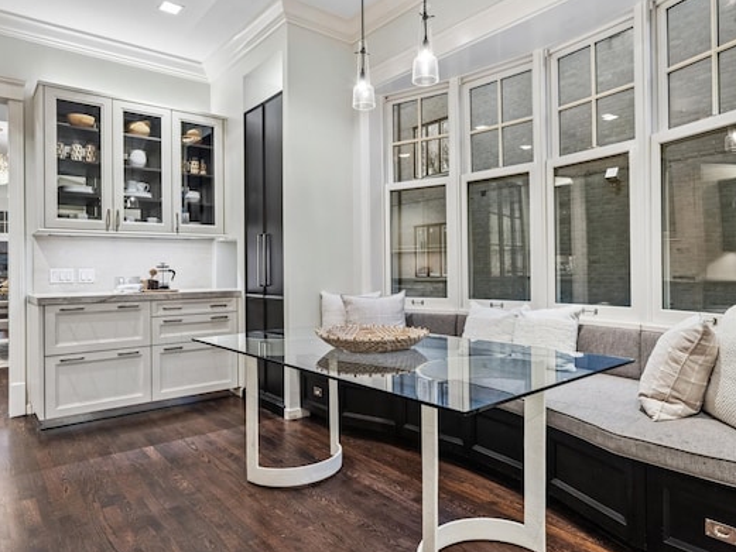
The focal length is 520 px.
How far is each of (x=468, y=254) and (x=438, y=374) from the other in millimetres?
2142

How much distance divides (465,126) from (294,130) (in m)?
1.28

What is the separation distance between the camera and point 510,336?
308 cm

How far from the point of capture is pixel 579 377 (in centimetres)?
176

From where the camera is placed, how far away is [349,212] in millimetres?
4250

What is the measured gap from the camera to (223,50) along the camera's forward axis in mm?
4553

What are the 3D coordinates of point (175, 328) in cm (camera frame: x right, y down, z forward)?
(-157, 43, 423)

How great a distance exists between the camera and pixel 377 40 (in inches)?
159

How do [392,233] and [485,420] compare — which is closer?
[485,420]

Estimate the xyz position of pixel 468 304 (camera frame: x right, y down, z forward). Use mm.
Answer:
(740, 209, 3783)

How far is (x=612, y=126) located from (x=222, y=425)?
10.7 feet

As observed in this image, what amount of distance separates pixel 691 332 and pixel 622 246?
1.06 meters

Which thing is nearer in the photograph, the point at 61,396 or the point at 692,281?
the point at 692,281

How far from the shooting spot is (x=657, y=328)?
263 cm

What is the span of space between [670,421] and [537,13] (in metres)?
2.31

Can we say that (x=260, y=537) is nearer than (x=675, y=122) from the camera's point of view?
Yes

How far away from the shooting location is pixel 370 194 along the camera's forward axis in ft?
13.9

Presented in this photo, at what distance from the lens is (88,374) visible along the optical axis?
151 inches

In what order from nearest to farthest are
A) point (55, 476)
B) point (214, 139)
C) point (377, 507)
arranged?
point (377, 507), point (55, 476), point (214, 139)

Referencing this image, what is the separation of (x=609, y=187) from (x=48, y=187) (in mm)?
3980

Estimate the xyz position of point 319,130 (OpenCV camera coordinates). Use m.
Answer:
(-0.37, -1.14, 4.05)

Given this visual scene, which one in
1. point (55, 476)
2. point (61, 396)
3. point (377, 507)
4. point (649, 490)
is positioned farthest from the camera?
point (61, 396)

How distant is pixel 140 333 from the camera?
4056 mm
